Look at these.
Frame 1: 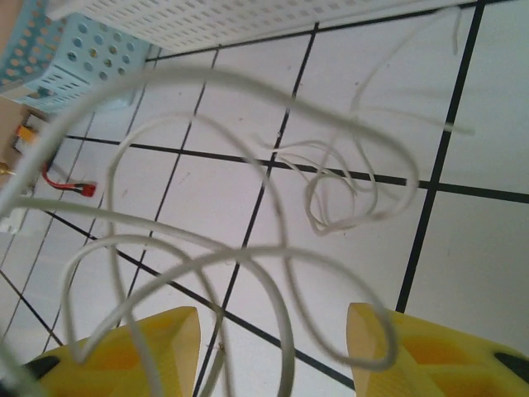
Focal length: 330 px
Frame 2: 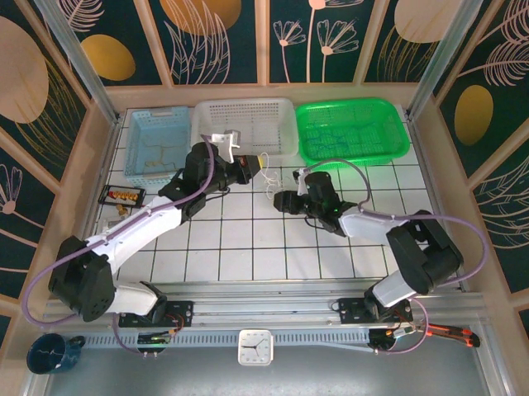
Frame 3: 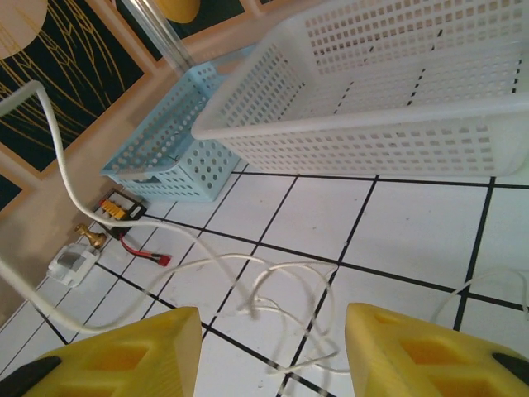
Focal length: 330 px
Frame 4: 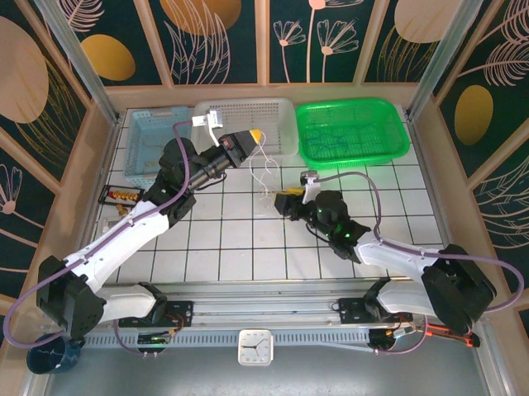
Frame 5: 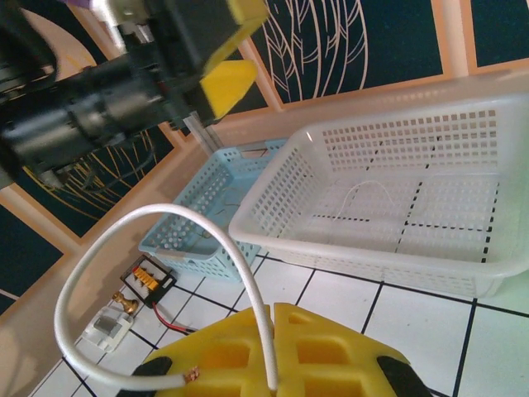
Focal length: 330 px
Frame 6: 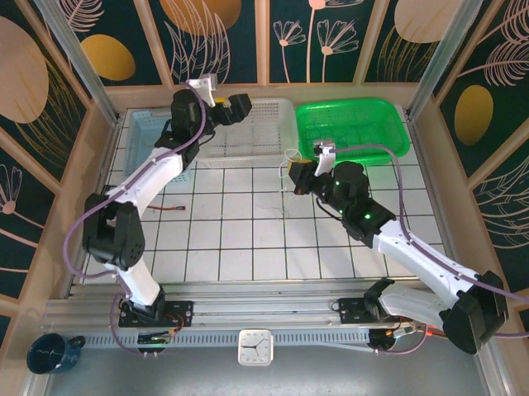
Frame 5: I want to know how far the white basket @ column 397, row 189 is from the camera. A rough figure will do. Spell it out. Twenty inches
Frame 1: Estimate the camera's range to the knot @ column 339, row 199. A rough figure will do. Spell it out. Seven inches
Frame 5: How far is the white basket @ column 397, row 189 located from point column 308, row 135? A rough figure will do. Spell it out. Seven inches
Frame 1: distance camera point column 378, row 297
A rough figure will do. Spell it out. Six inches
